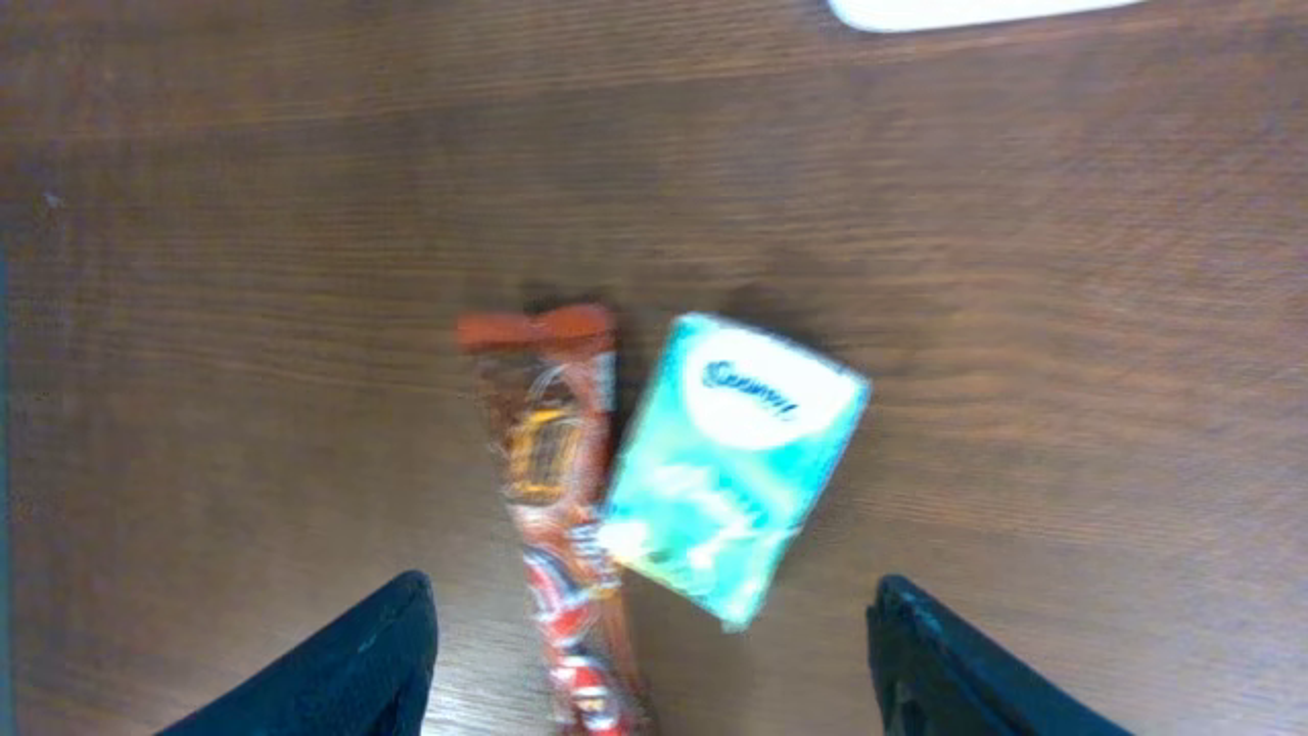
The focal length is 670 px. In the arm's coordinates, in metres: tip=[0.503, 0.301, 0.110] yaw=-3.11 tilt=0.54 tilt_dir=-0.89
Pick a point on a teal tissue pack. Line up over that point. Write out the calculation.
Teal tissue pack: at (751, 405)
Going straight down, the gripper lands at: (760, 495)
Gap right in the picture: about -0.003 m
Gap up in the picture: about 0.023 m
Picture right, in the arm's axes = (cos(yaw), sin(yaw)) = (cos(-3.11), sin(-3.11)) = (-1.000, -0.032)
Picture up, in the arm's axes = (-sin(yaw), cos(yaw)) = (0.032, -1.000)
Move = gap right * picture right + gap up * picture up = -0.003 * (-1.000, -0.032) + 0.023 * (0.032, -1.000) = (0.004, -0.023) m
New position = tip + move = (0.503, 0.301) + (0.004, -0.023) = (0.507, 0.278) m
Distance to move = sqrt(0.004^2 + (-0.023)^2) = 0.023 m
Lined up before the move (within 0.02 m)? 0.023 >= 0.02, so no
